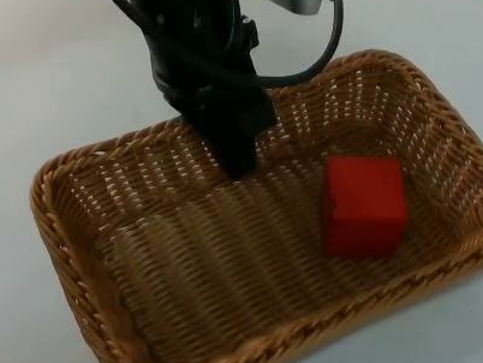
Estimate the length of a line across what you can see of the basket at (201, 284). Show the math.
Actual size ≈ 29.7 cm
Edges: (71, 306), (469, 127)
Size in pixels = √((469 - 71)² + (306 - 127)²) = 436 px
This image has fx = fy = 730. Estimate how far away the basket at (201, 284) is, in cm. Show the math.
Depth = focal length · actual size / size in pixels = 730 · 29.7 / 436 = 49.7 cm
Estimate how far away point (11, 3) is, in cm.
65.2
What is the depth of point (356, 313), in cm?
44.5
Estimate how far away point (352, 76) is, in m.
0.551
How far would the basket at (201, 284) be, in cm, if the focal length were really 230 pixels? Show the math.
Depth = focal length · actual size / size in pixels = 230 · 29.7 / 436 = 15.7 cm
